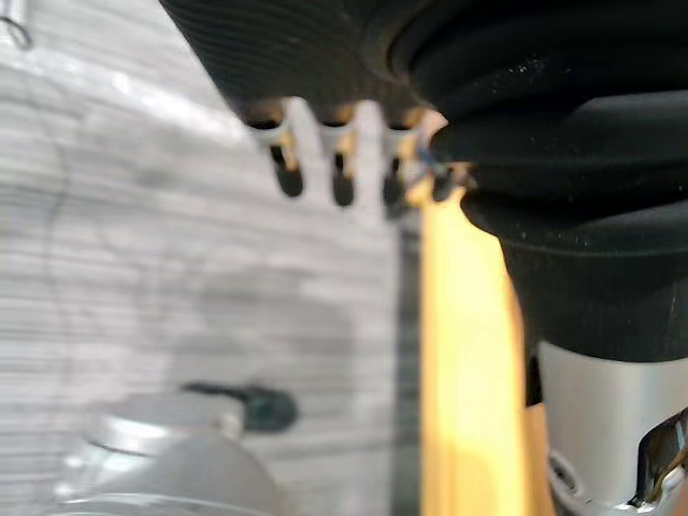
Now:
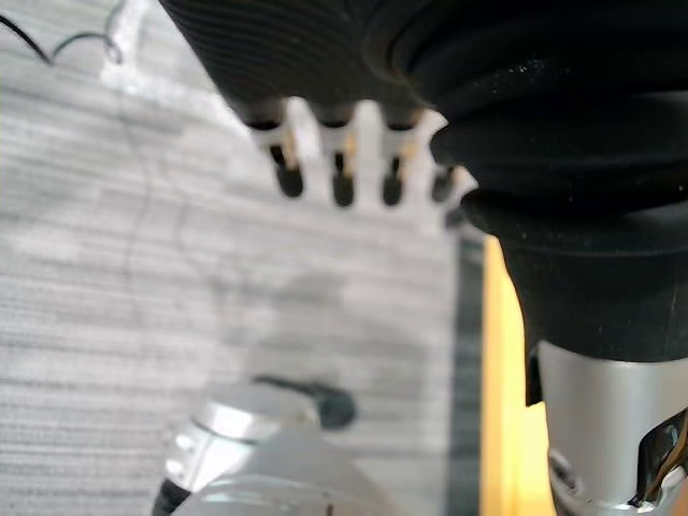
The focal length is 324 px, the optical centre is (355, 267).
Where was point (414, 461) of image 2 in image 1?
[359, 455]
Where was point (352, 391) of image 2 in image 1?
[291, 391]
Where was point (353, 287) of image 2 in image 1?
[289, 282]
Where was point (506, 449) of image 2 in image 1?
[442, 436]
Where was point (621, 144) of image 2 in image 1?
on the gripper
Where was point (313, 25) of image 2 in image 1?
on the gripper
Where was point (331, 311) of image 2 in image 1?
[268, 308]
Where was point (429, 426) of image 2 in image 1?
[373, 418]
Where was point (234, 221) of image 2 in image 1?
[154, 215]
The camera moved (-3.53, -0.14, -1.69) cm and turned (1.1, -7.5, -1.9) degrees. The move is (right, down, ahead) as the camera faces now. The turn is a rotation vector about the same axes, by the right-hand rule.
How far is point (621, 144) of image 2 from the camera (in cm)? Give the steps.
Match in image 1: it moves with the camera, so can't triangulate
Estimated depth ~ 6.5 cm
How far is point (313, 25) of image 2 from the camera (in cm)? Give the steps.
Match in image 1: it moves with the camera, so can't triangulate
Estimated depth ~ 6.7 cm
